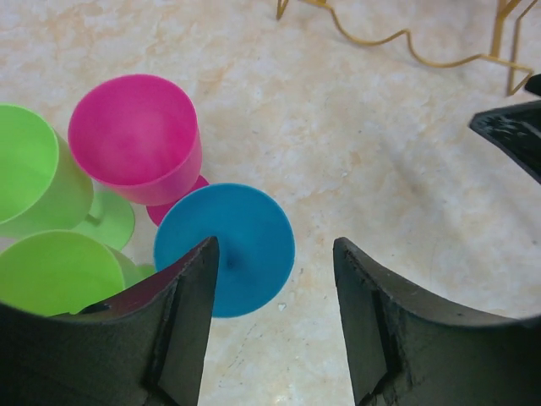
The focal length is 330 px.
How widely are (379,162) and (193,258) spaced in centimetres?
33.9

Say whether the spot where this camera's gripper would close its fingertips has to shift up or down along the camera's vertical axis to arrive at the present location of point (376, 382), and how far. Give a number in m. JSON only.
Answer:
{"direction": "down", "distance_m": 0.026}

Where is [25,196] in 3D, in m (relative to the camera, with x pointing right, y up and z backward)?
(-0.209, 0.006, -0.274)

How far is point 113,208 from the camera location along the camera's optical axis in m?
0.360

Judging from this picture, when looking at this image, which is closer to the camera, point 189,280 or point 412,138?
point 189,280

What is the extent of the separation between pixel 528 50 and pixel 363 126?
29.6 cm

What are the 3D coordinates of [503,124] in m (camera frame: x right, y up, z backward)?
(0.157, 0.054, -0.225)

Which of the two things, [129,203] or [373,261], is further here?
[129,203]

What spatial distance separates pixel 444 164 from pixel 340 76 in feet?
0.578

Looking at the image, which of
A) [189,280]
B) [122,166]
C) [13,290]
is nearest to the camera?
[189,280]

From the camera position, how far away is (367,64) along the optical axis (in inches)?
17.67

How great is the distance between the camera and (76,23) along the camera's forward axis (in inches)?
16.87

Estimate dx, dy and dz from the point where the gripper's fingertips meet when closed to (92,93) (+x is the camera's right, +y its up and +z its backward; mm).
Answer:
(-123, 93, -70)

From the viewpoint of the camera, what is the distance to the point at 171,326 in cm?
8.1

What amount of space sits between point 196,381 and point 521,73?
1.894ft

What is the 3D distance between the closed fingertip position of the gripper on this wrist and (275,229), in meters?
0.073

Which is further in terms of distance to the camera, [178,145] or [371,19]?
[371,19]

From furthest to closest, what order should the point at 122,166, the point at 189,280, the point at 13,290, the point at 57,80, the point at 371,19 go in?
1. the point at 371,19
2. the point at 57,80
3. the point at 122,166
4. the point at 13,290
5. the point at 189,280

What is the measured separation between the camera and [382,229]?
38.2 cm

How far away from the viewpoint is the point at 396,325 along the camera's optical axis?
6.9cm

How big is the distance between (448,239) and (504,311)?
3.81 inches

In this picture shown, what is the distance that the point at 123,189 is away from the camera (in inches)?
8.10

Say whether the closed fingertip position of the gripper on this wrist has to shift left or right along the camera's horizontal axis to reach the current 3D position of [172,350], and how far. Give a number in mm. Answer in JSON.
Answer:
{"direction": "left", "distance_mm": 27}

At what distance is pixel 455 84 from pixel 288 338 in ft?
1.315

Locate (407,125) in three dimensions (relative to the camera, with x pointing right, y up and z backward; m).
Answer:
(0.172, 0.101, -0.426)

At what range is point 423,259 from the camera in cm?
37.6

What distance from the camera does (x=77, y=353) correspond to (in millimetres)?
49
